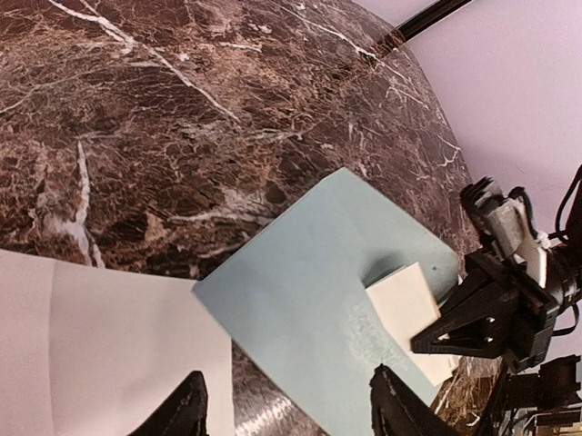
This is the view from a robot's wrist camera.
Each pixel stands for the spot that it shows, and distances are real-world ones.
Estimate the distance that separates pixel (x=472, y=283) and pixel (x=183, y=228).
210 millimeters
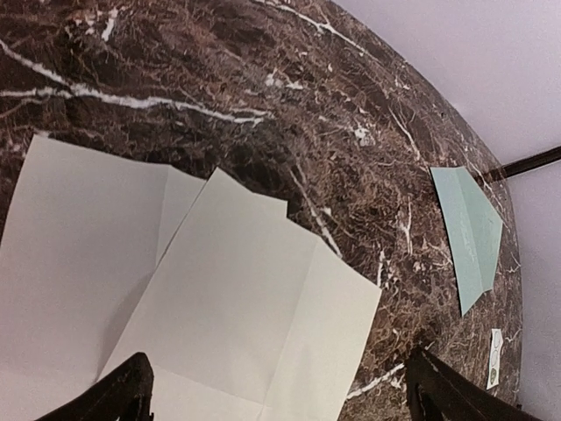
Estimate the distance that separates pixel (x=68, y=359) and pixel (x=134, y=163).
123 millimeters
